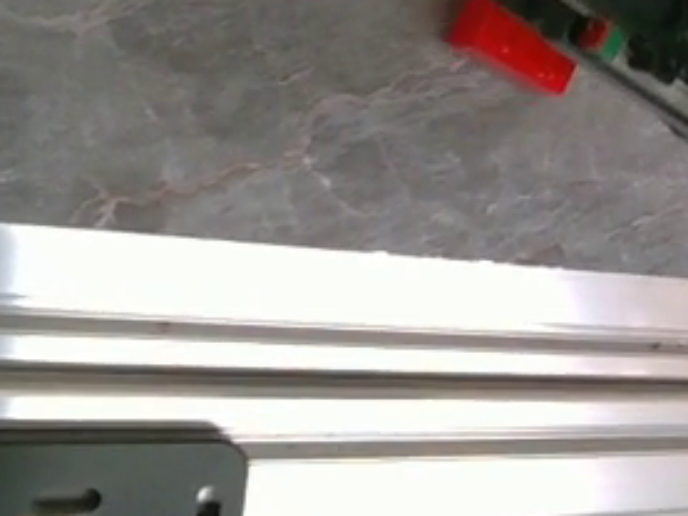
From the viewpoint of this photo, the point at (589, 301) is 0.310 m away.
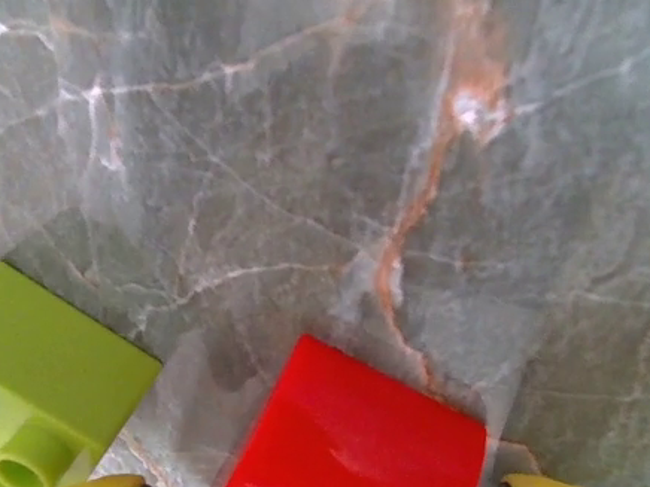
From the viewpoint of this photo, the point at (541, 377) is 0.079 m away.
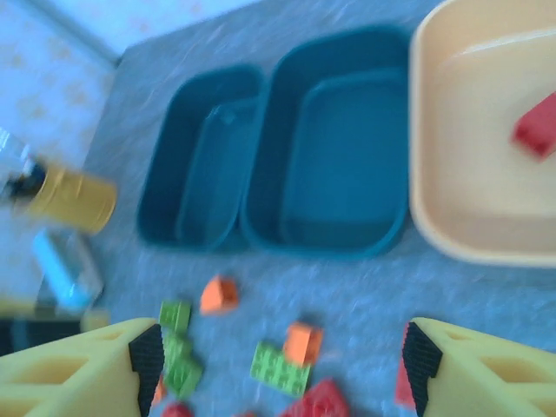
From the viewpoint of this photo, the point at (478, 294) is 0.283 m away.
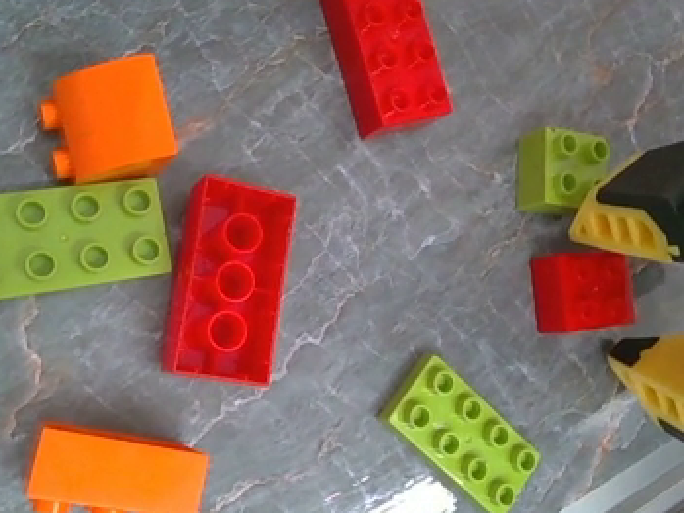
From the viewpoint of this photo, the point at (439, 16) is 0.319 m away.
